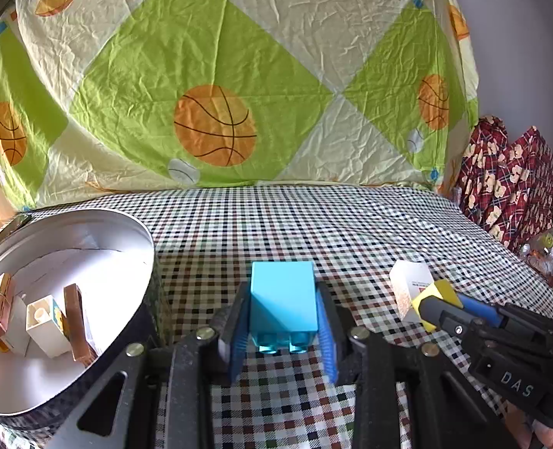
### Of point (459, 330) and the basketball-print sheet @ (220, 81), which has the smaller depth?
Point (459, 330).

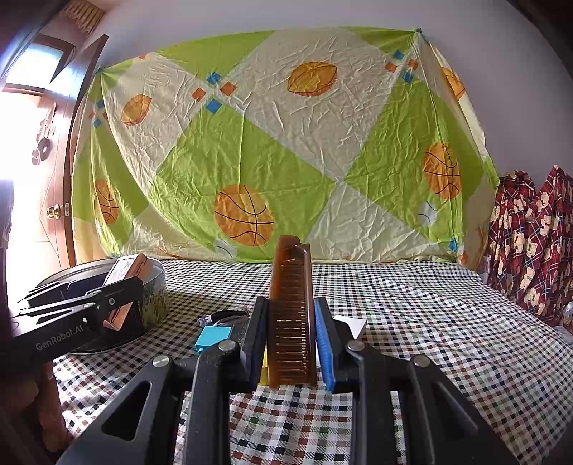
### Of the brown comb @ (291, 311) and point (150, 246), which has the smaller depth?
The brown comb @ (291, 311).

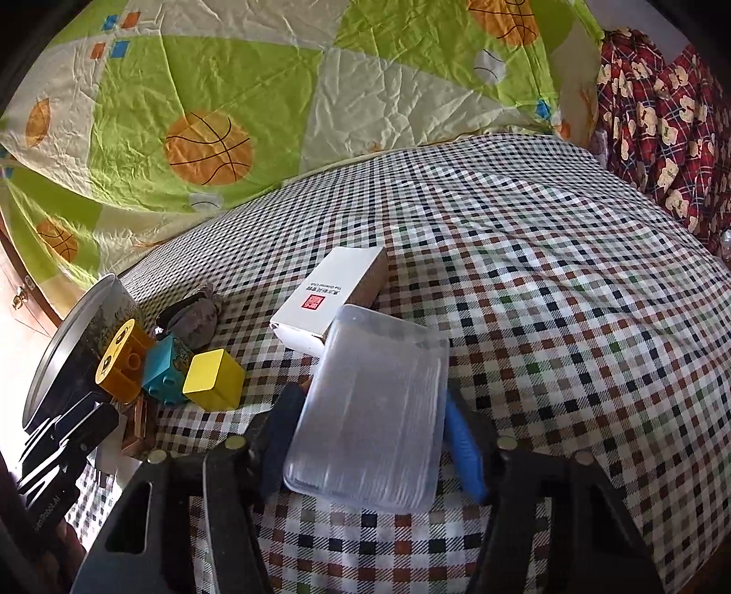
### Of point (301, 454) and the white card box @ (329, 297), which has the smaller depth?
Point (301, 454).

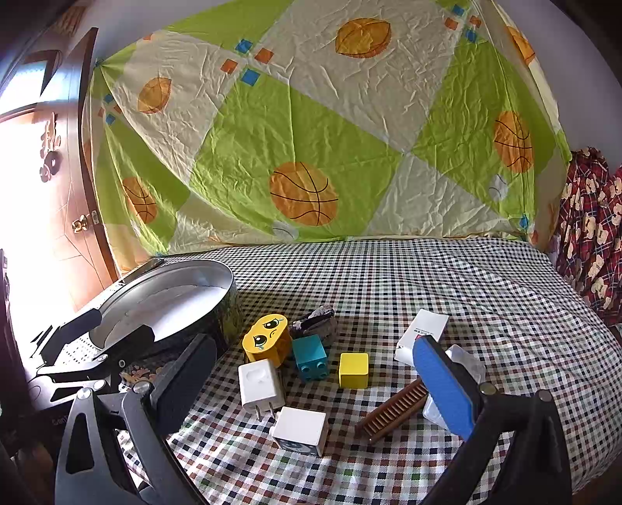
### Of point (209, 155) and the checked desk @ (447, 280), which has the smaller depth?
The checked desk @ (447, 280).

